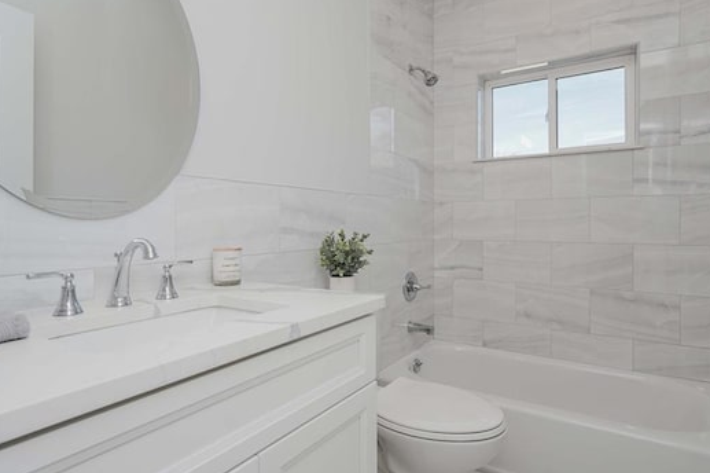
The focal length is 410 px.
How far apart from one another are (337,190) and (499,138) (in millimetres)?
1290

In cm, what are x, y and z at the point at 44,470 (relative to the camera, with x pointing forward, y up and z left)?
(50, -26, 34)

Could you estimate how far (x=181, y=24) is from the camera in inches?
46.8

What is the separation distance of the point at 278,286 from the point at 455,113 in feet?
5.75

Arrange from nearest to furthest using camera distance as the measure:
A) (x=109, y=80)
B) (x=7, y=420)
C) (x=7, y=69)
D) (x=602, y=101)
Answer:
(x=7, y=420)
(x=7, y=69)
(x=109, y=80)
(x=602, y=101)

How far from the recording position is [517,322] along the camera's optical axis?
2.30m

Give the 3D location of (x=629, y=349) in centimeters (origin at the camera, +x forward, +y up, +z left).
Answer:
(200, -58, -140)

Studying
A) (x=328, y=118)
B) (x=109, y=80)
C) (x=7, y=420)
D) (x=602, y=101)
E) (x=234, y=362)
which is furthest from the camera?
(x=602, y=101)

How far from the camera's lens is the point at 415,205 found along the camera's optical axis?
236cm

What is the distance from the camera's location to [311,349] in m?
0.85

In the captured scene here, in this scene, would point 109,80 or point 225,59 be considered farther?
point 225,59

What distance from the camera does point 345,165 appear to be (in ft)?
5.97

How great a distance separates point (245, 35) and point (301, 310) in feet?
3.20

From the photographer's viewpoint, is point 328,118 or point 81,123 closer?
point 81,123

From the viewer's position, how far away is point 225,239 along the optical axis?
1.32 m

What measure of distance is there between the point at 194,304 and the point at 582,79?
2305 millimetres

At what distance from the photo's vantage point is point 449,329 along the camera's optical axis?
2530 mm

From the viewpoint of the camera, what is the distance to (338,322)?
3.00 ft

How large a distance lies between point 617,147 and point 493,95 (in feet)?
2.70

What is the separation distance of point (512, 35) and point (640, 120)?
2.82ft

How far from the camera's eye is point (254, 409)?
74 cm

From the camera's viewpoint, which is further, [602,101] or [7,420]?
[602,101]

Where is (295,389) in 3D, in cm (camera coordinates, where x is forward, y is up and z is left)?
(83, -30, 11)
